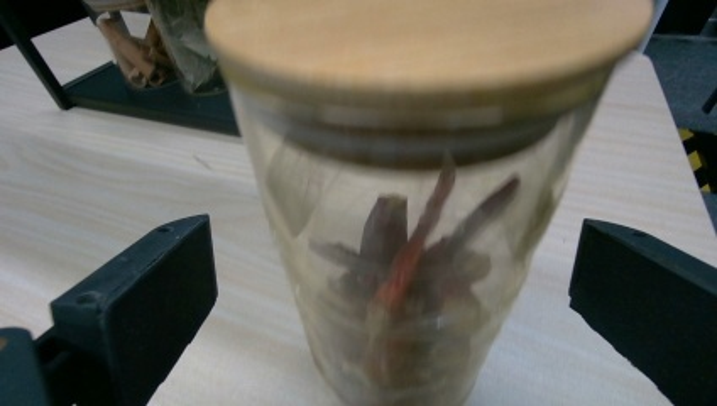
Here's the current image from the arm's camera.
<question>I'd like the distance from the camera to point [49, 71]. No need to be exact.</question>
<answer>About 348 millimetres.</answer>
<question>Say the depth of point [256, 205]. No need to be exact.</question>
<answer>About 255 millimetres.</answer>
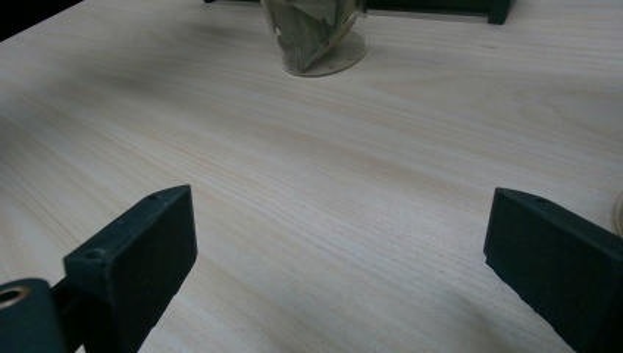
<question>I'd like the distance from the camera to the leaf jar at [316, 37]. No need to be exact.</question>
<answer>About 198 millimetres.</answer>
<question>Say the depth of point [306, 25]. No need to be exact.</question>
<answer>About 193 millimetres.</answer>
